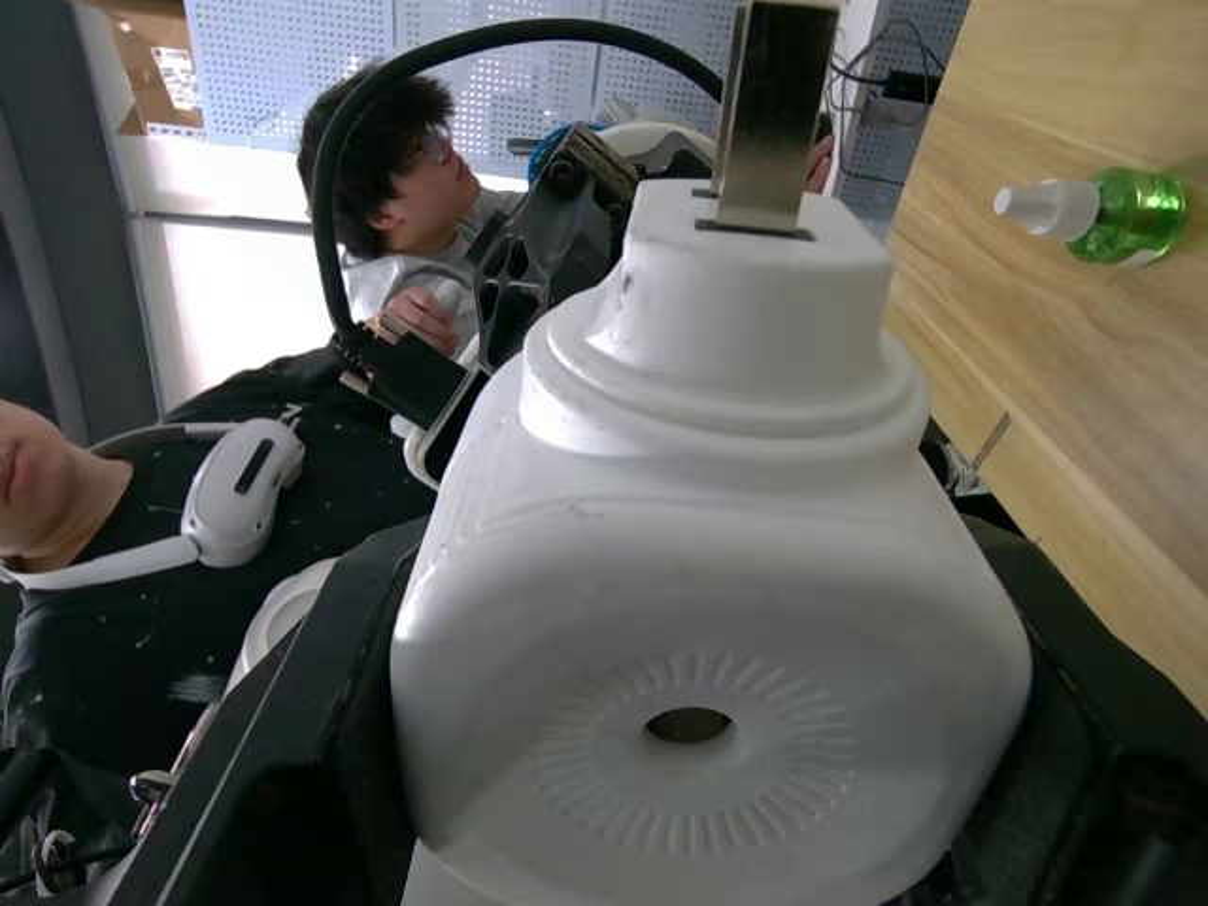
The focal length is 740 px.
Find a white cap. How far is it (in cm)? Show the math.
Position in the image: (1059, 208)
Opposite edges: (1047, 182), (1047, 234)
Apparent size = 234 - 182 = 52 px
Real size ≈ 2.5 cm
Distance = focal length * real size / apparent size = 740 * 2.5 / 52 = 35.6 cm
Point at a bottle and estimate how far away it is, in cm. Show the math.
Position in the image: (1122, 218)
Opposite edges: (1082, 258), (1095, 176)
Apparent size = sqrt((1095 - 1082)^2 + (258 - 176)^2) = 83 px
Real size ≈ 3.9 cm
Distance = focal length * real size / apparent size = 740 * 3.9 / 83 = 34.8 cm
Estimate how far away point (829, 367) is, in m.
0.06
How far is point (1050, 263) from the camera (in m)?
0.44
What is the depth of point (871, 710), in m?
0.06
